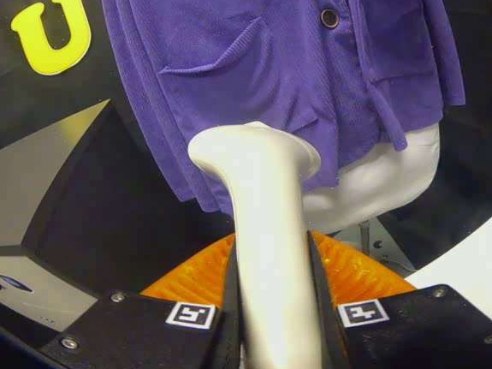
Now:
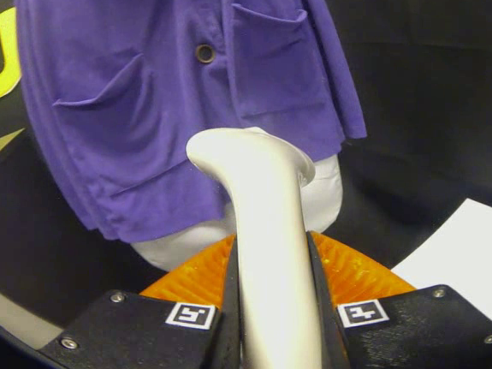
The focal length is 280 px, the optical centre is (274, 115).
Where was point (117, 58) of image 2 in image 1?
[232, 22]
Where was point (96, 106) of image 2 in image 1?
[211, 72]
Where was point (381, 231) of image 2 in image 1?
[450, 204]
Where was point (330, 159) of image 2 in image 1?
[433, 127]
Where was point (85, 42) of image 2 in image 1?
[194, 5]
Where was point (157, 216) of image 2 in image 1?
hidden
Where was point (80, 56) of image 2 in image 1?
[189, 19]
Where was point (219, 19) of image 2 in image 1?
out of view
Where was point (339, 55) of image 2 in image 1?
[445, 25]
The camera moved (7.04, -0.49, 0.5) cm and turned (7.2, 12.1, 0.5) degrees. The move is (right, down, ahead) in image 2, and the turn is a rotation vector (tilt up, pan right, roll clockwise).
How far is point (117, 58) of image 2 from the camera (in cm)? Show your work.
In image 1: (232, 22)
Lens distortion: too large to triangulate
Estimated depth ≈ 27.2 cm
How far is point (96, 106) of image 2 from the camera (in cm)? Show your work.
In image 1: (211, 72)
Lens distortion: too large to triangulate
Estimated depth ≈ 26.2 cm
